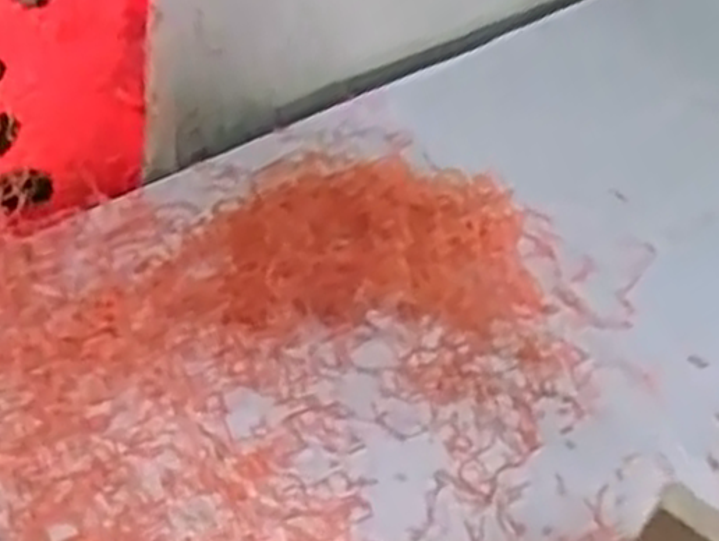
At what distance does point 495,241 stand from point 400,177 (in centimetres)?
6.8

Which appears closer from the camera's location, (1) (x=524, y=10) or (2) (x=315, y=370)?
(2) (x=315, y=370)

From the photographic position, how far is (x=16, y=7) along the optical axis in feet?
1.671

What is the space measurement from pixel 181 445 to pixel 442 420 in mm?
130

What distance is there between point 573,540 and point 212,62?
338 mm

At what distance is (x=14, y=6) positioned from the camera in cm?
50.7

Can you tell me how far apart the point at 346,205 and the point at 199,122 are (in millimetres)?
127

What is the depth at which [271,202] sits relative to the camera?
0.630 m

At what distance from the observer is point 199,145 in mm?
709

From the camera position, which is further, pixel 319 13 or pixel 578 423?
pixel 319 13

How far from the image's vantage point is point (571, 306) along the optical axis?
61.6 cm

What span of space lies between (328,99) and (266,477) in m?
0.356

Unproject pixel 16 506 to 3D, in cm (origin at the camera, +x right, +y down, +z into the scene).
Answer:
(-15.0, 10.3, 44.8)

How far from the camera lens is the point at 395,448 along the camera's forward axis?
0.514 metres

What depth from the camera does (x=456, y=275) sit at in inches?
23.55

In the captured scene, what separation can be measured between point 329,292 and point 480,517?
15.2cm

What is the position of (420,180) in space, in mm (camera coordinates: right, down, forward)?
(35, -53, 648)

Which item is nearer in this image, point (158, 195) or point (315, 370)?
point (315, 370)

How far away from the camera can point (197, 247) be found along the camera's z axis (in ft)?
1.962

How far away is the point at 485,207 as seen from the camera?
654mm

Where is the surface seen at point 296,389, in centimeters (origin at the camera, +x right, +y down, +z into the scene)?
(-3.2, 6.0, 53.2)

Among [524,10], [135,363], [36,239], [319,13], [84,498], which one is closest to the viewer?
[84,498]

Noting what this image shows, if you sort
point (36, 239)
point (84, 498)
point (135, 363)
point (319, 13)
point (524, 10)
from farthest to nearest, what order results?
point (524, 10), point (319, 13), point (36, 239), point (135, 363), point (84, 498)
